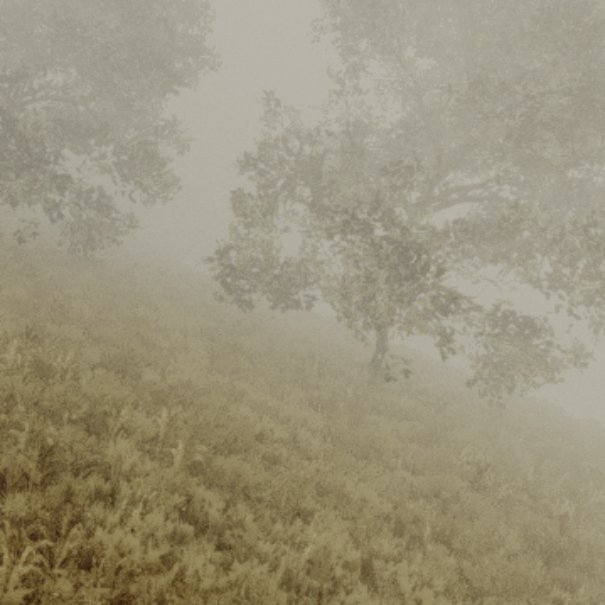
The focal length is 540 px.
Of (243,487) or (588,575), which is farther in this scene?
(588,575)

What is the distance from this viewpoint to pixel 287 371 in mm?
11877

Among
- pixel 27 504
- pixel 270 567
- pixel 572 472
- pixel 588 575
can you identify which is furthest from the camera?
pixel 572 472

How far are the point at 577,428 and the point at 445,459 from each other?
10572mm

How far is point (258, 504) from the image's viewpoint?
18.8 feet

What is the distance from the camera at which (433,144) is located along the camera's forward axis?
51.4ft

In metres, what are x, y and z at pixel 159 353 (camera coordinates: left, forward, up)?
(2.77, 10.03, -0.98)

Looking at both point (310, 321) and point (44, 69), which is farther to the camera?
point (310, 321)

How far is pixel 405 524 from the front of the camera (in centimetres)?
669

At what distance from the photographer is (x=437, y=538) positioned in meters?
6.61

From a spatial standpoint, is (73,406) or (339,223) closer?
(73,406)

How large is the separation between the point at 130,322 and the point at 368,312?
17.8 ft

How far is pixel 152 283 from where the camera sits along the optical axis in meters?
19.7

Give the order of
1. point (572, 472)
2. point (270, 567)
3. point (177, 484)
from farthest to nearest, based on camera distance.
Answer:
point (572, 472) → point (177, 484) → point (270, 567)

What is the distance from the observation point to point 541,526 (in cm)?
759

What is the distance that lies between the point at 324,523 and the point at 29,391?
362 cm

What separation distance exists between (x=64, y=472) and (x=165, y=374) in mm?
4203

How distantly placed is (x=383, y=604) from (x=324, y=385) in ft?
24.5

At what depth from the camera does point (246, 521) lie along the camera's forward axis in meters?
5.23

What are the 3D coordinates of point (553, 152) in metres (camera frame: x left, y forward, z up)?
(-4.80, 11.06, 2.90)

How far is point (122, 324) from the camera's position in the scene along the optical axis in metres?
12.1

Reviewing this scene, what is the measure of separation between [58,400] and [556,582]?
5939 millimetres

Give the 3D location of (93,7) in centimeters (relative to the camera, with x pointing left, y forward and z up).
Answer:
(648, 1598, 905)
